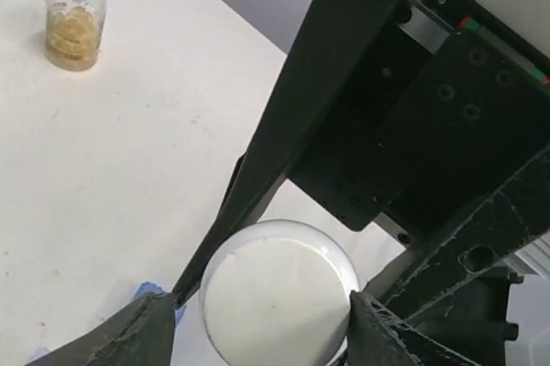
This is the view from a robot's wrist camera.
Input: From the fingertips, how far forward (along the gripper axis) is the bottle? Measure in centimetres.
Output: approximately 35.1 centimetres
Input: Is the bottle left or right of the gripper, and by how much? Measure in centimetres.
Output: left by 15.9 centimetres
